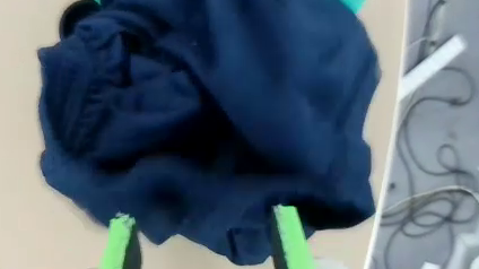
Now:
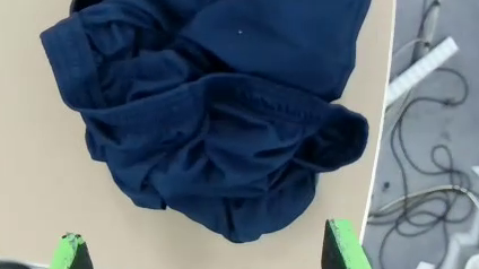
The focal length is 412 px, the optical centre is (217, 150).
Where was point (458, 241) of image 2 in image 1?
[463, 241]
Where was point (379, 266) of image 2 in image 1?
[383, 267]
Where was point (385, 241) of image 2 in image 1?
[391, 242]
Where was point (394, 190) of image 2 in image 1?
[400, 191]
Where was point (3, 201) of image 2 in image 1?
[2, 216]
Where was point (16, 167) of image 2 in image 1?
[13, 182]
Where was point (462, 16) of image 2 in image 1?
[469, 14]
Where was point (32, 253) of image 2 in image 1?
[32, 268]
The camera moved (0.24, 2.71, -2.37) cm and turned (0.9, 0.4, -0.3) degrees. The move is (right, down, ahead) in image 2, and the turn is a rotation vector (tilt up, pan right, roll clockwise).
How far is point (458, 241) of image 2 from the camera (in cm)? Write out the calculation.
Match in image 1: (463, 241)
Lens distortion: too large to triangulate
Depth by eye ≈ 153.4 cm
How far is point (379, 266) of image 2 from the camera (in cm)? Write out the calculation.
Match in image 1: (383, 267)
Lens distortion: too large to triangulate
Depth by eye ≈ 158.5 cm
